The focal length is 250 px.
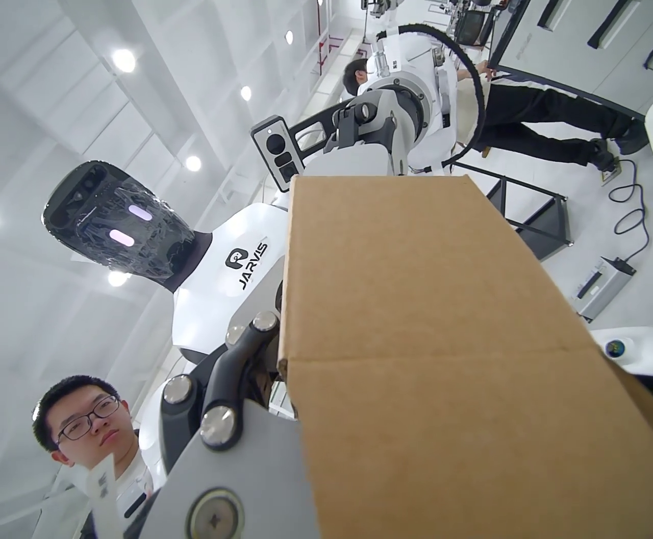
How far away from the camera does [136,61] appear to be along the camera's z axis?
325.2cm

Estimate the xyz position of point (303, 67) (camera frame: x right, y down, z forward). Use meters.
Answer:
(-0.374, -4.490, 5.404)

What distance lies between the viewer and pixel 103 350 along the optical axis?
13.248 feet

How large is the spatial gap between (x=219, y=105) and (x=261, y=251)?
5005mm

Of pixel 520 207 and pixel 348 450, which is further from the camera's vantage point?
pixel 520 207

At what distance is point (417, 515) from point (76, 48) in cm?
478.7

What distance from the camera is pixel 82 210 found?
35.7 centimetres

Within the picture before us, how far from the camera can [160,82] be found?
3487 mm

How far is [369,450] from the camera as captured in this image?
0.154ft

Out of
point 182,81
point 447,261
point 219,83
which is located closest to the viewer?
point 447,261

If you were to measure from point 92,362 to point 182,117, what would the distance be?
4.306 meters

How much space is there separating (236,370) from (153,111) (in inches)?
193.65

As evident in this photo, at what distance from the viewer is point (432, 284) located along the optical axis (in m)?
0.070

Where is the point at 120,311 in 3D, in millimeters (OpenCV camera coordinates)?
(-3428, 804, 4125)

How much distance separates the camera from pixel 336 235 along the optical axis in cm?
8.4

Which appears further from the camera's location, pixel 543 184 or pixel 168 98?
pixel 168 98

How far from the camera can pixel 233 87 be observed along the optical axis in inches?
168.31

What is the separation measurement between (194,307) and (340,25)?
327.71 inches

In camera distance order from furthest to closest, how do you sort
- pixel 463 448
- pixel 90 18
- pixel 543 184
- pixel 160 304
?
pixel 160 304 → pixel 90 18 → pixel 543 184 → pixel 463 448

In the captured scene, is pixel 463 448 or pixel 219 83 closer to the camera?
pixel 463 448

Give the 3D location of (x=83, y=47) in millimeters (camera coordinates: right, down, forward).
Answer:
(-2936, -2703, 2683)

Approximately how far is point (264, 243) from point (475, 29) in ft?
16.966

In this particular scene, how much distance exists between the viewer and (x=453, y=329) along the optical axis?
6.1 cm
